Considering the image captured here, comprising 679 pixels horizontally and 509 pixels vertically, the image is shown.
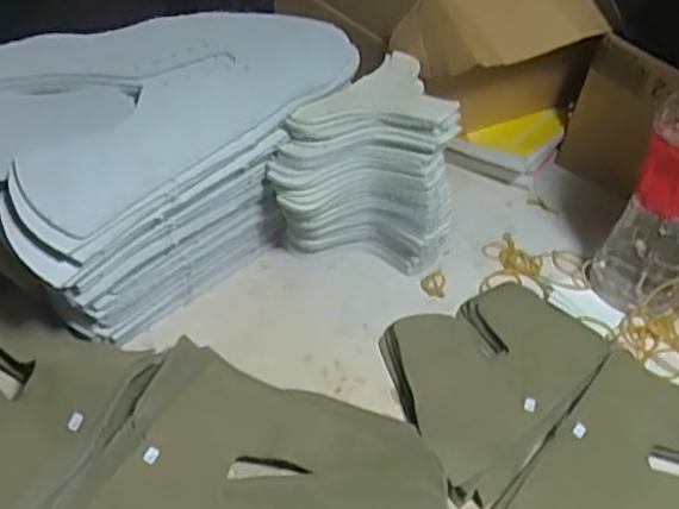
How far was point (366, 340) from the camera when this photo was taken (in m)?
0.453

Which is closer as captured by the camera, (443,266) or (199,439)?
(199,439)

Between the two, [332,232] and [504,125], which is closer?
[332,232]

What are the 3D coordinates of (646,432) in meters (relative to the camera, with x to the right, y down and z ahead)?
(0.169, 0.098, 0.400)

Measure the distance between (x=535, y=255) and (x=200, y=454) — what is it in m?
0.290

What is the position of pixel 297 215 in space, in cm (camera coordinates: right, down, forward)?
(-2.7, -2.5, 46.0)

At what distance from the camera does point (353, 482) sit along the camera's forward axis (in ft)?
1.178

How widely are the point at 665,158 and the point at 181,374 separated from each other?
310mm

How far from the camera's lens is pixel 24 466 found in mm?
346

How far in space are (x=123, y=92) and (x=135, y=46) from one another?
0.072 m

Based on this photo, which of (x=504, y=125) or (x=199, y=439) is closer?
(x=199, y=439)

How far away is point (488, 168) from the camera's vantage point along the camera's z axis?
1.971 ft

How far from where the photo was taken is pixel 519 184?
1.972ft

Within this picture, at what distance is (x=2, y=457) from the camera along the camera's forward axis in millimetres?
349

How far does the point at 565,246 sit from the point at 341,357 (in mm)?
207

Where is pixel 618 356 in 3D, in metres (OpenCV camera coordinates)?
(0.169, 0.062, 0.440)

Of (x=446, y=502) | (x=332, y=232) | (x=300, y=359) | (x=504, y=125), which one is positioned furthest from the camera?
(x=504, y=125)

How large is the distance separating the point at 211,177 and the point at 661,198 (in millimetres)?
272

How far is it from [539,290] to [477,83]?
0.162 m

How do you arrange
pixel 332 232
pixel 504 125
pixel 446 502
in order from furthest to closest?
1. pixel 504 125
2. pixel 332 232
3. pixel 446 502

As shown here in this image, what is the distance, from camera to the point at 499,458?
0.381m

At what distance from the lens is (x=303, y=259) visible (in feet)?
1.680

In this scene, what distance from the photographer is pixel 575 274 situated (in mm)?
519
